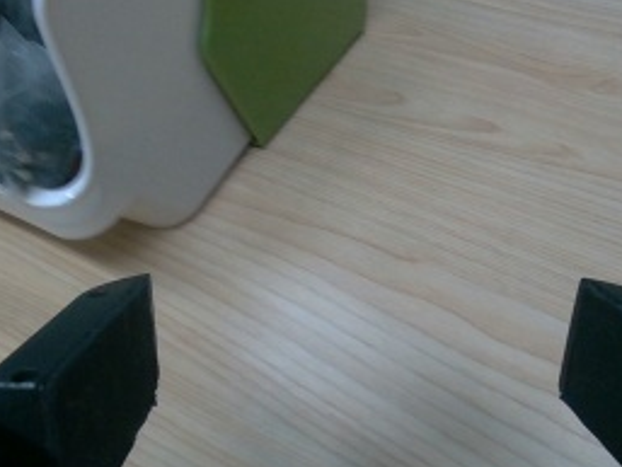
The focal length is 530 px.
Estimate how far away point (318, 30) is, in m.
0.255
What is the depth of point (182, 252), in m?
0.217
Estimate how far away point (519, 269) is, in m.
0.206
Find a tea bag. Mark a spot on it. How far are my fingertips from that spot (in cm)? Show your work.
Where the fingertips would meet: pixel (348, 313), depth ≈ 11.2 cm
Tea bag: pixel (30, 131), depth ≈ 15.5 cm
Forward = object depth − fingertip depth = 15.5 − 11.2 = 4.3 cm
Right of the fingertips ≈ -9.1 cm
Down from the fingertips ≈ -5.1 cm
Total distance = √(forward² + right² + down²) = √(4.3² + (-9.1)² + (-5.1)²) = 11.3 cm
